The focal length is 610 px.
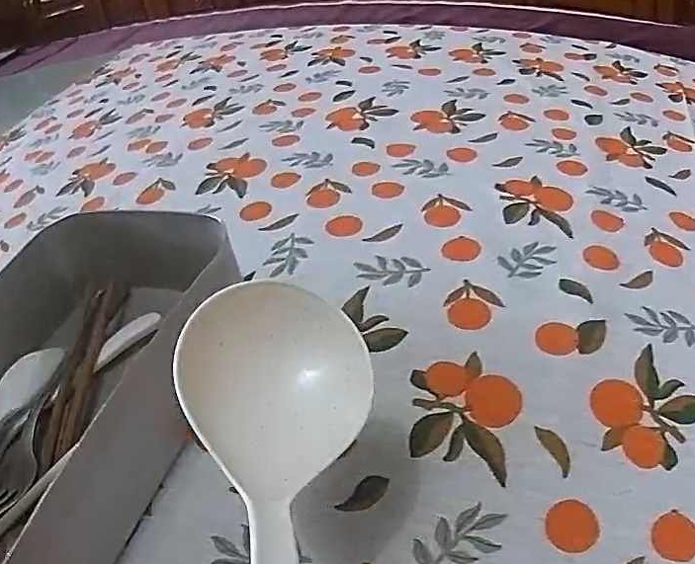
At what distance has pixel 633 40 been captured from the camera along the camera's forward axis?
951 millimetres

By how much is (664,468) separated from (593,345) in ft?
0.227

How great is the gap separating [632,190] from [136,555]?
0.353m

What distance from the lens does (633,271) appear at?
303 mm

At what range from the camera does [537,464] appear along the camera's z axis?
220mm

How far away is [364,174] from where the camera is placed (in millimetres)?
402

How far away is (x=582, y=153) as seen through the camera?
0.404 m

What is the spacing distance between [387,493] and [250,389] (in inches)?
3.40

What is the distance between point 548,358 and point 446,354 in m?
0.046

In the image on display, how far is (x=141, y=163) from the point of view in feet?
1.563

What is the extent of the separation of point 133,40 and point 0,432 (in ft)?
4.327

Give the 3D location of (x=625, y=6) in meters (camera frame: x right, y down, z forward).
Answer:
(0.566, -0.598, 1.071)

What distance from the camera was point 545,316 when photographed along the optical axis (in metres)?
0.282

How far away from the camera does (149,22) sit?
1.467 meters

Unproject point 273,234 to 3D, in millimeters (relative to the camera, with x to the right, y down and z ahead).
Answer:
(-43, -29, 361)

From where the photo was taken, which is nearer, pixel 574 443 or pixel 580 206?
pixel 574 443

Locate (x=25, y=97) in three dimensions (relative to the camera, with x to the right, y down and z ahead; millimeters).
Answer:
(-436, -290, 756)

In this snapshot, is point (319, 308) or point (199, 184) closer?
point (319, 308)

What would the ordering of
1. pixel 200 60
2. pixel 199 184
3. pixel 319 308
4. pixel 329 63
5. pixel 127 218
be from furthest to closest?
1. pixel 200 60
2. pixel 329 63
3. pixel 199 184
4. pixel 127 218
5. pixel 319 308

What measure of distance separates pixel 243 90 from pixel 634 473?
48.8cm

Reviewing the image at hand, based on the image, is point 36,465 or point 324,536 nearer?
point 324,536

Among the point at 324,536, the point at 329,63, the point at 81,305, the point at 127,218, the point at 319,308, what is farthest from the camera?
the point at 329,63

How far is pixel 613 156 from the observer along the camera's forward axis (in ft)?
1.313
